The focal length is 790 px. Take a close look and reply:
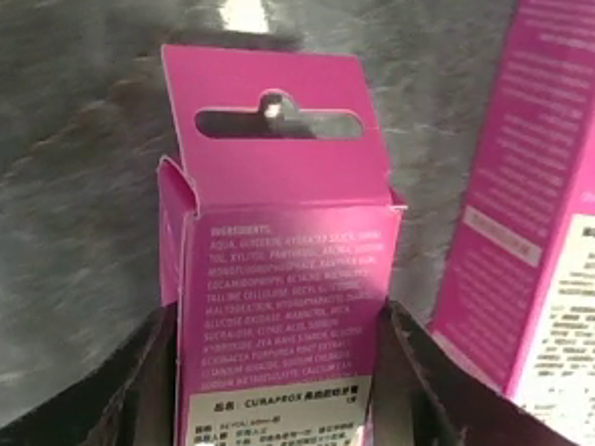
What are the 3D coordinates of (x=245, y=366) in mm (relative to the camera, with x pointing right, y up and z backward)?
(-9, -23, -128)

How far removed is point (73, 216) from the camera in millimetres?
148

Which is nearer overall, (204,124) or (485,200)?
(204,124)

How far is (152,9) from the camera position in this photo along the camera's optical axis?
0.459 ft

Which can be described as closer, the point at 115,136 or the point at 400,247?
the point at 115,136

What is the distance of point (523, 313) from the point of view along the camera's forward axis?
15.3 centimetres

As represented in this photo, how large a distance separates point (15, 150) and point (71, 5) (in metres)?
0.03

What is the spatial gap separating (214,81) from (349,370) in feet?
0.18

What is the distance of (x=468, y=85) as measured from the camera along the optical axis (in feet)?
0.55

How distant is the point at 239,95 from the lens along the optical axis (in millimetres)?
125

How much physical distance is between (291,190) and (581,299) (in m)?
0.07

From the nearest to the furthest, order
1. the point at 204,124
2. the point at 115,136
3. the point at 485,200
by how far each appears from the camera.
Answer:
the point at 204,124 < the point at 115,136 < the point at 485,200

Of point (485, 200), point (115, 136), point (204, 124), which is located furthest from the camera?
point (485, 200)

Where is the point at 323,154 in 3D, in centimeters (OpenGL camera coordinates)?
(0.4, 1.1, -12.6)

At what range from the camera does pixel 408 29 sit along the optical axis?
0.16 meters

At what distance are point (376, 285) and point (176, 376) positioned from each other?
3.6cm

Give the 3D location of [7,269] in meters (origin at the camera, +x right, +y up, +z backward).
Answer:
(-0.054, -0.009, -0.147)

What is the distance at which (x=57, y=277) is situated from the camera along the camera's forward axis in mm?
150

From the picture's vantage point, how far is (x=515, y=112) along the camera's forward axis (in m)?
0.16

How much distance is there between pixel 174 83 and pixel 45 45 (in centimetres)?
2.9

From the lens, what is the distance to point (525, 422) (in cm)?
9.0

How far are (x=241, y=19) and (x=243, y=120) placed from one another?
2.8cm

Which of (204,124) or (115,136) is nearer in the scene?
(204,124)
